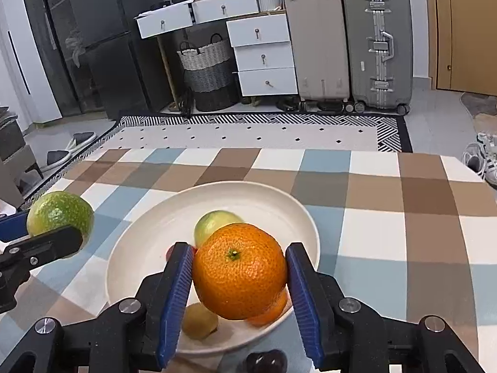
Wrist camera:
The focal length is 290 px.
How far does the camera sit from the orange seen at (239,265)?
10 cm

the orange seen at (239,265) how wide
3 cm

How far away from the viewer does the cream plate seen at (138,253) sit?
28 cm

